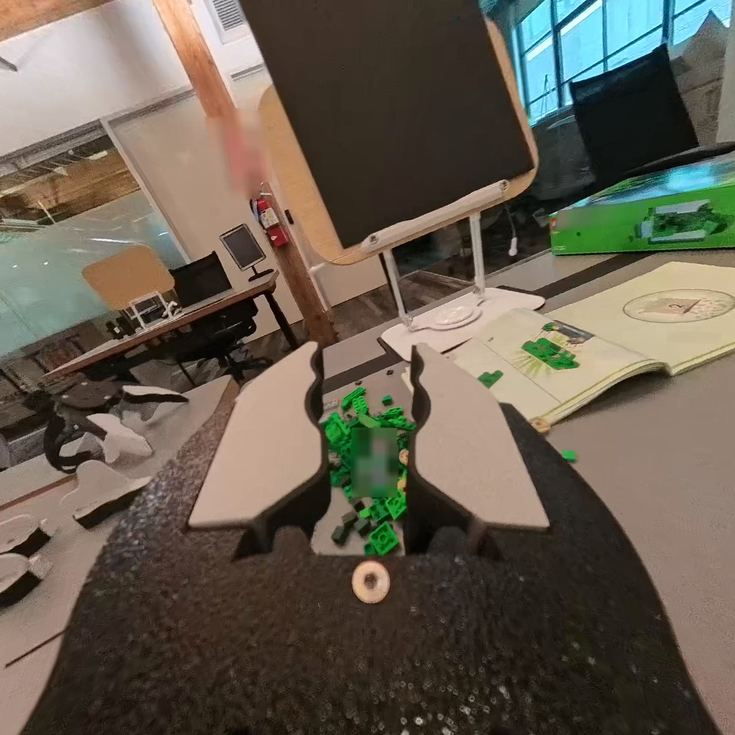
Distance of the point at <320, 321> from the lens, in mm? 2568 millimetres.
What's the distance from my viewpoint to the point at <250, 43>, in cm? 280.9 centimetres.
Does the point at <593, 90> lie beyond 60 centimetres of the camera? Yes.
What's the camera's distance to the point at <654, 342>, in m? 0.292 metres.
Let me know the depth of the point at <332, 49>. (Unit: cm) 38.3 centimetres.
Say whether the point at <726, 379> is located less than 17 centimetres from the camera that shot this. No.
